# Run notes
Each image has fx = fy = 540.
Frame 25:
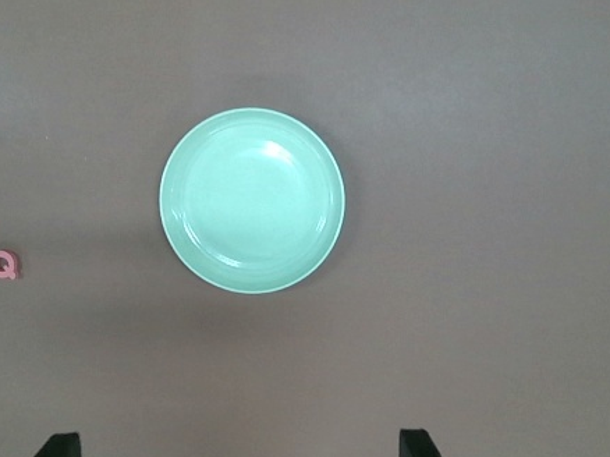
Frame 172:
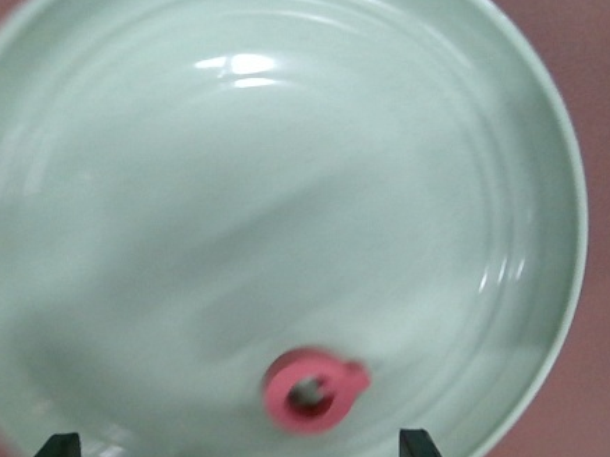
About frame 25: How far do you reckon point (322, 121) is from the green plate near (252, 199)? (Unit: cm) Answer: 11.3
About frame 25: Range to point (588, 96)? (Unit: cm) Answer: 58.3
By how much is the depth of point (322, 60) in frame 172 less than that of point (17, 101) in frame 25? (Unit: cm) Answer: 41.6
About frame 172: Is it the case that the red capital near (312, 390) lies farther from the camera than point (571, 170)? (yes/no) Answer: yes
